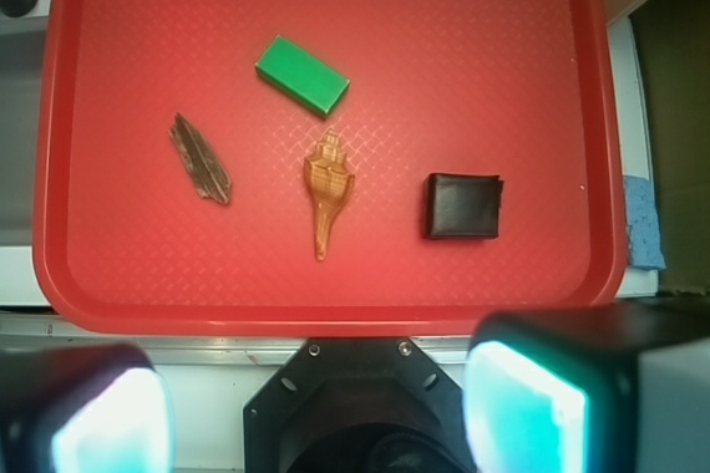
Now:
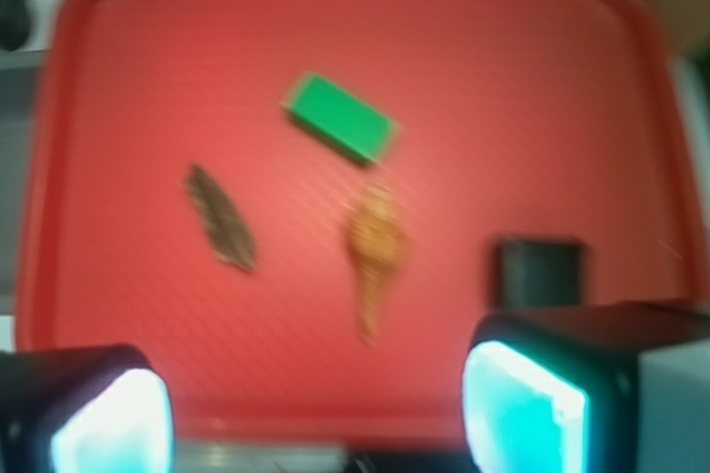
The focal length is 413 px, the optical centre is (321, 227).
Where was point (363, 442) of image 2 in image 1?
[316, 335]
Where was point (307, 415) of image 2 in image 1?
[272, 317]
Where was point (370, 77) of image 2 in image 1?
[329, 39]
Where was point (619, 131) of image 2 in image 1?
[546, 86]
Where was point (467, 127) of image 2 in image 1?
[411, 83]
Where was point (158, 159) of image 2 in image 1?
[148, 111]
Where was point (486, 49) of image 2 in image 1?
[431, 13]
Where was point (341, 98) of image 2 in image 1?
[302, 58]
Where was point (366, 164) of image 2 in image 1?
[323, 115]
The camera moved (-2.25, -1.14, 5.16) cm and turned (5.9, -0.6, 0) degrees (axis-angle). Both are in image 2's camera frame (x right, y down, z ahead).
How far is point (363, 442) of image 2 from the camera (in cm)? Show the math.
In image 1: (316, 335)
Lens distortion: small
Without the rotation = (316, 335) rotated by (-5.9, 0.6, 0) degrees = (320, 382)
Shift in y = 382 − 442 = -60 px
Pixels from centre = 382 − 227 = 155 px
Depth = (focal length × move down − pixels from centre × move ahead) / shift = (413 × (-1.14) − 155 × 5.16) / (-60) = (-470.82 − 799.8) / (-60) = -1270.62 / (-60) = 21.2 cm
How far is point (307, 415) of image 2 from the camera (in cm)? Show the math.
In image 1: (272, 317)
Lens distortion: small
Without the rotation = (272, 317) rotated by (-5.9, 0.6, 0) degrees = (275, 363)
Shift in y = 363 − 415 = -52 px
Pixels from centre = 363 − 227 = 136 px
Depth = (focal length × move down − pixels from centre × move ahead) / shift = (413 × (-1.14) − 136 × 5.16) / (-52) = (-470.82 − 701.76) / (-52) = -1172.58 / (-52) = 22.5 cm
